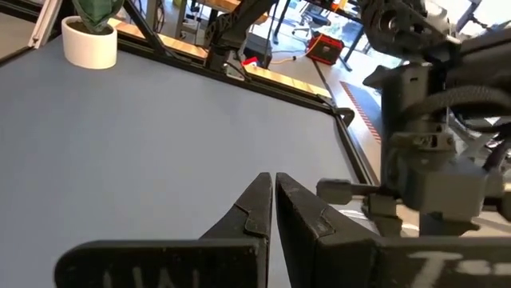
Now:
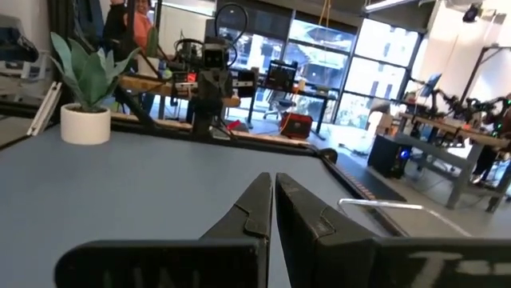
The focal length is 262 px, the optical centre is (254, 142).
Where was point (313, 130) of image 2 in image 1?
[341, 58]
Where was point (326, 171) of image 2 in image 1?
[337, 135]
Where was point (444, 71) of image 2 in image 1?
out of view
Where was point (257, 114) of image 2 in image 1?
[286, 27]
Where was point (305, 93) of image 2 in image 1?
[344, 13]
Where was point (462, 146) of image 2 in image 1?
hidden
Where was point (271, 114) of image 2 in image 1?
[302, 29]
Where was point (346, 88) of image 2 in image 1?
hidden
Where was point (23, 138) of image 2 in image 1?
[24, 52]
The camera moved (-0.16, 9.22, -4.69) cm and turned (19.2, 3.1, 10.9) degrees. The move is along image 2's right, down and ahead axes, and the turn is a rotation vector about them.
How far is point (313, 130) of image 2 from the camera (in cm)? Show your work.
Match in image 1: (341, 58)
Lens distortion: small
With the camera's turn undone = (341, 58) rotated by (-19.2, -3.1, -10.9) degrees = (313, 136)
Disparity in y = 136 − 130 = 6 px, too small to triangulate
Depth ≈ 482.1 cm
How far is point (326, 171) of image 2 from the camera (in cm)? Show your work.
Match in image 1: (337, 135)
Lens distortion: small
With the camera's turn undone = (337, 135) rotated by (-19.2, -3.1, -10.9) degrees = (330, 209)
Disparity in y = 209 − 171 = 38 px
Pixels from centre = 209 − 142 = 67 px
Depth = (focal length × move down − pixels from centre × move ahead) ÷ disparity = (262 × 9.22 − 67 × (-4.69)) ÷ 38 = (2415.64 − (-314.23)) ÷ 38 = 2729.87 ÷ 38 = 71.8 cm
